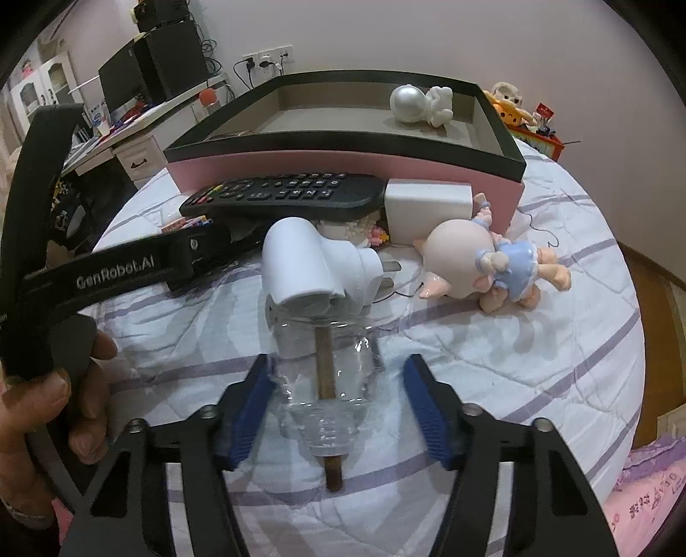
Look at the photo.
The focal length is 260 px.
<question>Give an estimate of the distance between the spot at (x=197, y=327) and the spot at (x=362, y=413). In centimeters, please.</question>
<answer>10.4 centimeters</answer>
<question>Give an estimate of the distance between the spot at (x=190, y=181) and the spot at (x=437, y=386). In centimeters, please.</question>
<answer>23.9 centimeters</answer>
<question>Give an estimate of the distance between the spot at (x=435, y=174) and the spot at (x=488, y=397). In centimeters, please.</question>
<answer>12.2 centimeters</answer>
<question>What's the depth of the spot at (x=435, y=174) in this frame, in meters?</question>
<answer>0.134 meters</answer>
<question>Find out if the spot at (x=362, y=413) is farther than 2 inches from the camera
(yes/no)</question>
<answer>yes</answer>
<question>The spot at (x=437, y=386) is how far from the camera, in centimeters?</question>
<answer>8.9 centimeters</answer>
